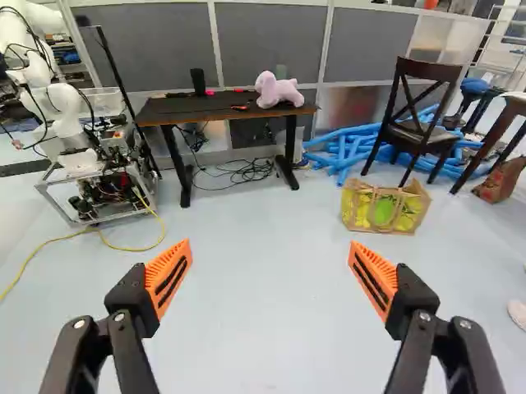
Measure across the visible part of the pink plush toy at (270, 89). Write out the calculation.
Physical size: about 25.6 cm
Edge pixels: (256, 90), (297, 88)
Size in pixels = sqrt((297 - 256)^2 + (90 - 88)^2) = 41 px
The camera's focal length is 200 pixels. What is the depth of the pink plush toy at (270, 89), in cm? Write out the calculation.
Depth = focal length * physical size / size in pixels = 200 * 25.6 / 41 = 124.9 cm
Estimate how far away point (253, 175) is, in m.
1.823
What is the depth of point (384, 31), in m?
1.593
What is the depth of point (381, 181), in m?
1.766
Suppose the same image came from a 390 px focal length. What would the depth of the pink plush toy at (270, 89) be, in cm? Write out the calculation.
Depth = focal length * physical size / size in pixels = 390 * 25.6 / 41 = 243.5 cm
